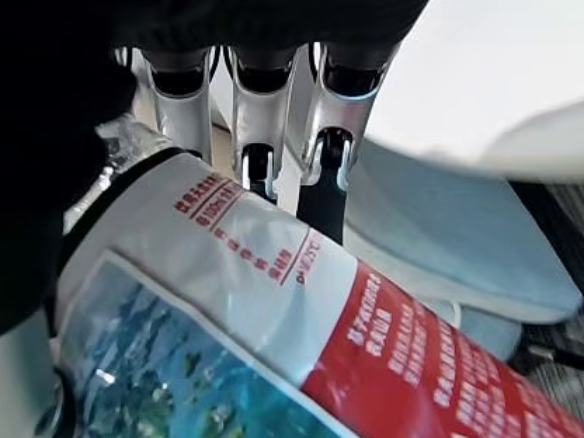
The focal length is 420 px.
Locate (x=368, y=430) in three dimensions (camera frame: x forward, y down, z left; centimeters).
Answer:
(7.7, 3.6, -1.2)

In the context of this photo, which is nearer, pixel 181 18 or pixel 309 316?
pixel 181 18

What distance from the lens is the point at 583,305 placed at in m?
0.676

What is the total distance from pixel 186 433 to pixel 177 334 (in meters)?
0.016

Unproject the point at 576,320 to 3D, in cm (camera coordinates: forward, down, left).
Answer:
(67.9, 14.2, -39.6)

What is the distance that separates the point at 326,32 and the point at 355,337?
0.184 ft

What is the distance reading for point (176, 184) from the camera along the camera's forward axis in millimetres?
90

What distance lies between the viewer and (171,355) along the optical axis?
0.075 meters

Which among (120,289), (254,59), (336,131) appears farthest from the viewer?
(336,131)

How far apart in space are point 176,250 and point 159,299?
1.0 cm

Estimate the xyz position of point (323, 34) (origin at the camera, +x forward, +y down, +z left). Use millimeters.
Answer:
(73, -32, -5)

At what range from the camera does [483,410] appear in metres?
0.089

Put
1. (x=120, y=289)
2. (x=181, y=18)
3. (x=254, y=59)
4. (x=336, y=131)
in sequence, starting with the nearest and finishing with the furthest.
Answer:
(x=181, y=18) → (x=120, y=289) → (x=254, y=59) → (x=336, y=131)

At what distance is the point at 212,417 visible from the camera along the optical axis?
7.3cm

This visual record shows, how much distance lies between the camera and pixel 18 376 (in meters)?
0.061

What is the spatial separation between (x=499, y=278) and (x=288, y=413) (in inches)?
18.14

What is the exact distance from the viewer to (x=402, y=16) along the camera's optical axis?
0.072 m

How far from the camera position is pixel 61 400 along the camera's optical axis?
0.071 meters

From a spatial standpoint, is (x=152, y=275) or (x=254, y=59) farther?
(x=254, y=59)

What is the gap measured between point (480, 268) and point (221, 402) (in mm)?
445

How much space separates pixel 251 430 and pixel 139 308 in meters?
0.028

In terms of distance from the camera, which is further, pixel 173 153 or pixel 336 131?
pixel 336 131

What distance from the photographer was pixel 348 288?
0.092 meters
